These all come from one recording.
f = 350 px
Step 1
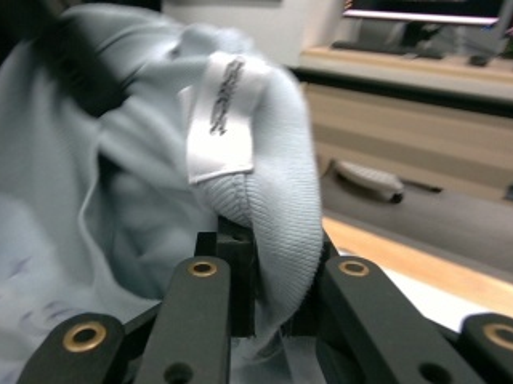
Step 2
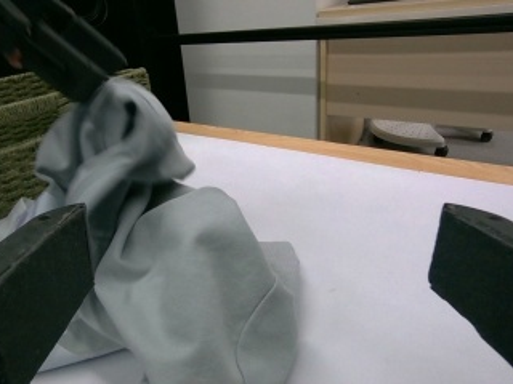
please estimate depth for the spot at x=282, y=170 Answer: 0.432 m.
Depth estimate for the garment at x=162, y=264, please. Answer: 0.184 m.
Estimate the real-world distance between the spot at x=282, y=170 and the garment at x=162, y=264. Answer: 0.270 m.
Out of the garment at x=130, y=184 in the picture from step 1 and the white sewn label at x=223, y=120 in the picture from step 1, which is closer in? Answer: The white sewn label.
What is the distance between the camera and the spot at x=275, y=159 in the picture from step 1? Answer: 0.091 m.
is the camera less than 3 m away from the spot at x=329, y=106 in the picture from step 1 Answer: Yes.
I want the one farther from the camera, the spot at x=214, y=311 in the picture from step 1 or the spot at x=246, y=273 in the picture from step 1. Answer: The spot at x=246, y=273 in the picture from step 1.
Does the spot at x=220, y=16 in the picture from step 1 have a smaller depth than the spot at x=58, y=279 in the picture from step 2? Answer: No.
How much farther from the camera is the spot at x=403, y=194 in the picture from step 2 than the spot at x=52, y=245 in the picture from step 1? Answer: 0.207 m.
